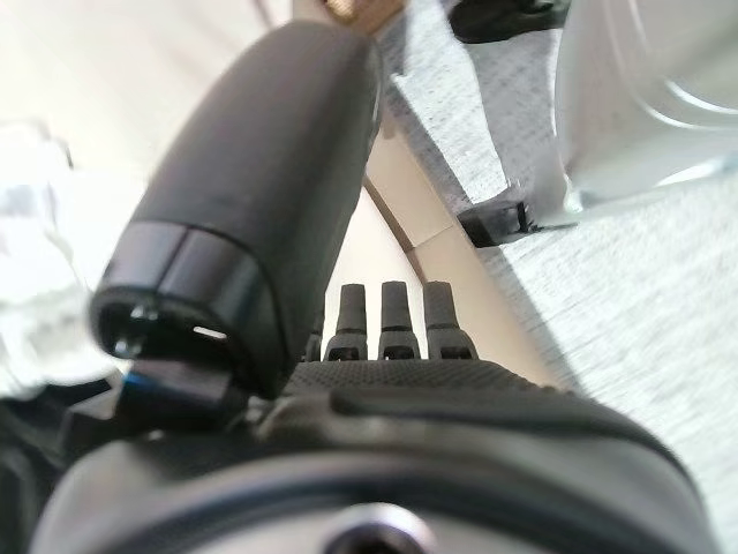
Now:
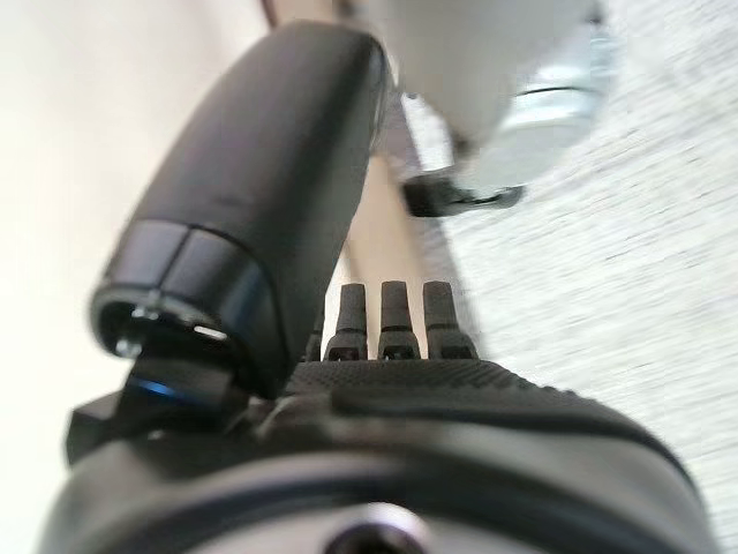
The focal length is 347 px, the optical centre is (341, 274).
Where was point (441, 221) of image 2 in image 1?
[500, 246]
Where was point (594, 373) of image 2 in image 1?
[688, 372]
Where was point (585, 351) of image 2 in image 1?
[675, 352]
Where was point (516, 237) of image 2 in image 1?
[582, 250]
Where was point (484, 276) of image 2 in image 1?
[557, 294]
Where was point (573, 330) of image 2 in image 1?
[659, 333]
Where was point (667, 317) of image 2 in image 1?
out of view
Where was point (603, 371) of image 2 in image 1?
[697, 368]
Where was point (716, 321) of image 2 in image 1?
out of view
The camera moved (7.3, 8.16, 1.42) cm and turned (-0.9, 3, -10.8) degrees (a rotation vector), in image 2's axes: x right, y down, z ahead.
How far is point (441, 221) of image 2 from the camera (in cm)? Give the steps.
Match in image 1: (500, 246)
Lens distortion: small
Without the rotation = (500, 246) rotated by (0.9, -3, 10.8) degrees = (482, 269)
Disparity in y = 269 - 221 = 48 px
Pixels from centre = 269 - 274 = -5 px
Depth = (focal length * move down - pixels from centre * move ahead) / disparity = (347 * 8.16 - (-5) * 1.42) / 48 = (2831.52 - (-7.1)) / 48 = 2838.62 / 48 = 59.1 cm
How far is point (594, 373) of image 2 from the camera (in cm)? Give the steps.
Match in image 1: (688, 372)
Lens distortion: small
Without the rotation = (688, 372) rotated by (0.9, -3, 10.8) degrees = (630, 420)
Disparity in y = 420 - 373 = 47 px
Pixels from centre = 420 - 274 = 146 px
Depth = (focal length * move down - pixels from centre * move ahead) / disparity = (347 * 8.16 - 146 * 1.42) / 47 = (2831.52 - 207.32) / 47 = 2624.2 / 47 = 55.8 cm
